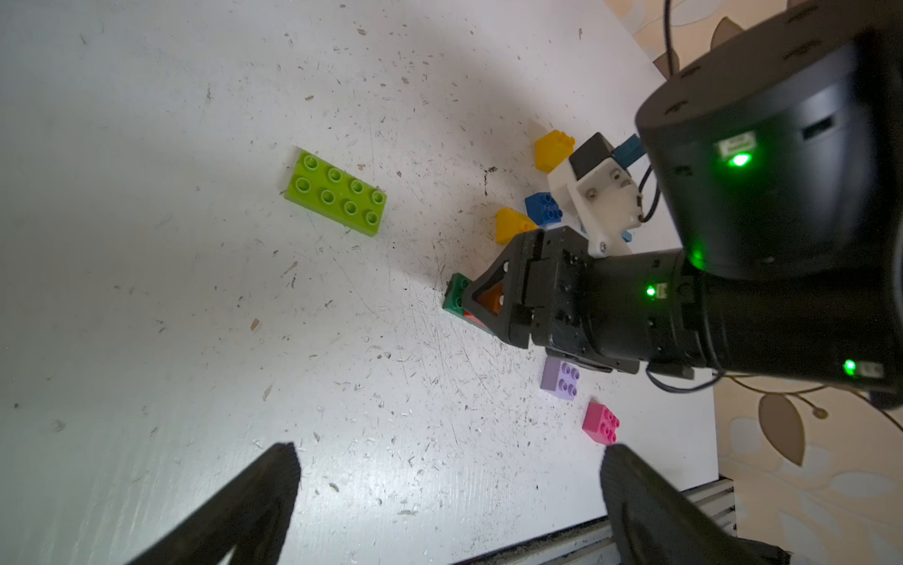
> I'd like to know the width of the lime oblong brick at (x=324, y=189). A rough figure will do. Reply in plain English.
That'd be about 33 millimeters.
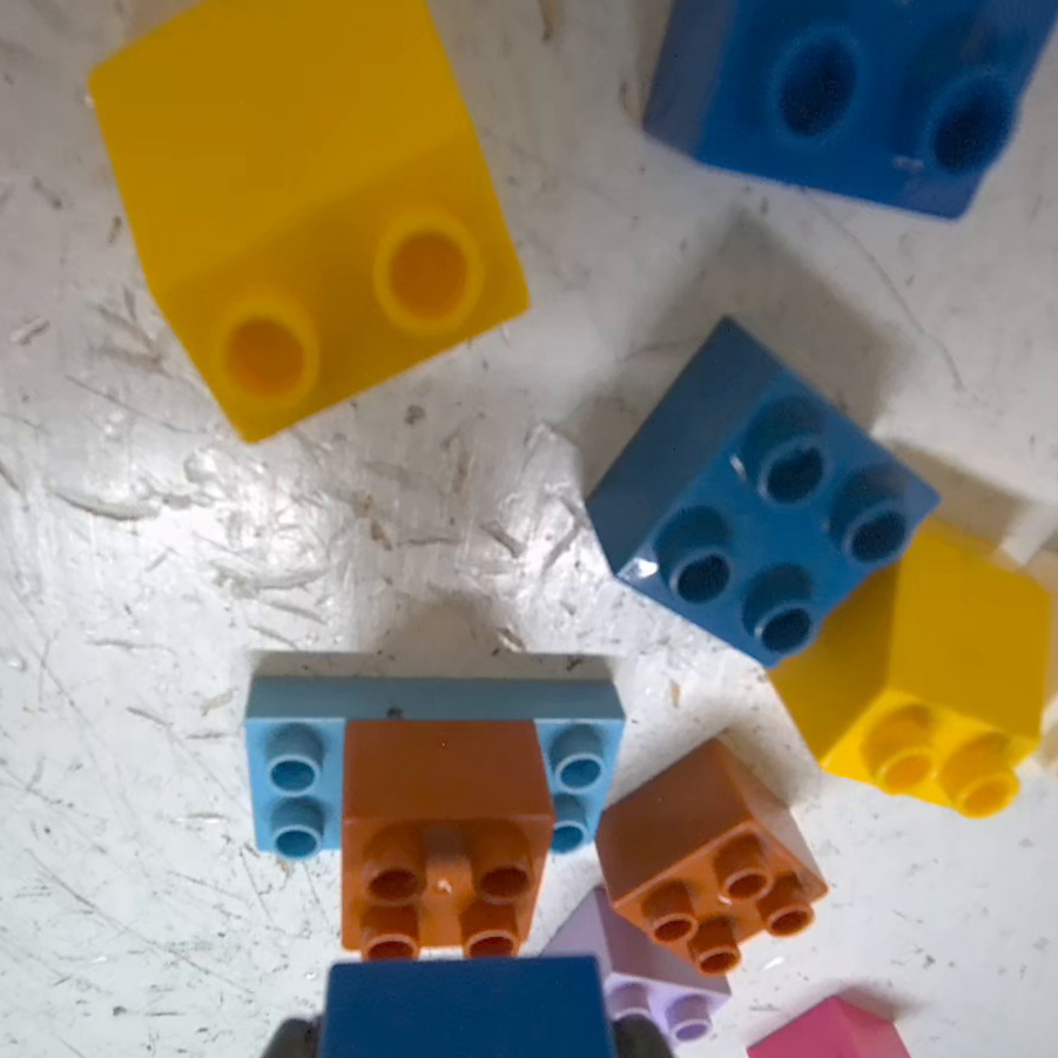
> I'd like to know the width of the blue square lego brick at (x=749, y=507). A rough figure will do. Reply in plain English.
That'd be about 36 millimeters.
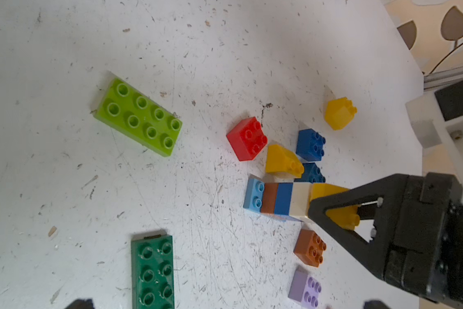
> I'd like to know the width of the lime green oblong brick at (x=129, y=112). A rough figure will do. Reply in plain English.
That'd be about 33 millimeters.
